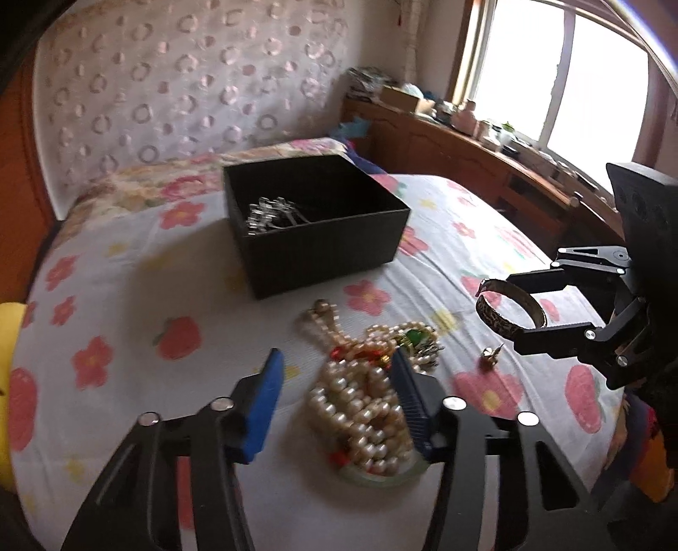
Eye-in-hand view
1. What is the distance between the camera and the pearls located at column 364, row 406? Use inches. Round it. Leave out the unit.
5
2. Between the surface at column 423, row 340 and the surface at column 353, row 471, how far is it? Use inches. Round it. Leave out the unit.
4
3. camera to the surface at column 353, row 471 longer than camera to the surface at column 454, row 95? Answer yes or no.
no
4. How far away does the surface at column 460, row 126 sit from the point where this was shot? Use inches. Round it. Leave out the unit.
51
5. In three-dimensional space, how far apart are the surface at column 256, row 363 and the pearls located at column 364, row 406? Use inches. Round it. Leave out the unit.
3
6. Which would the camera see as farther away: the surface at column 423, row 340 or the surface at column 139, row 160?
surface at column 139, row 160
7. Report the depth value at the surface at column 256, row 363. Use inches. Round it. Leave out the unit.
6
